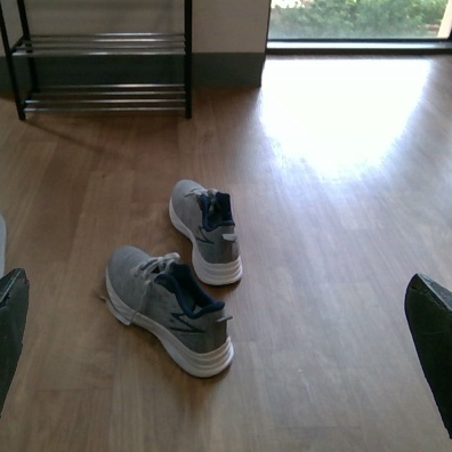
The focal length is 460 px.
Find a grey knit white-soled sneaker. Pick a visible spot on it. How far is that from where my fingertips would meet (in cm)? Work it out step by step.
Where the fingertips would meet: pixel (216, 285), depth ≈ 10.0 cm
Grey knit white-soled sneaker: pixel (155, 295), depth ≈ 65.3 cm
Forward = object depth − fingertip depth = 65.3 − 10.0 = 55.3 cm
Right of the fingertips ≈ -4.4 cm
Down from the fingertips ≈ 13.8 cm
Straight-line distance = √(forward² + right² + down²) = √(55.3² + (-4.4)² + 13.8²) = 57.2 cm
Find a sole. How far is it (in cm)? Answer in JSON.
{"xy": [201, 365], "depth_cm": 63.2}
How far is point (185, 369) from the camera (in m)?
0.64
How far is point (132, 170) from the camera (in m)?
1.11
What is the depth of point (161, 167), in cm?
112.3
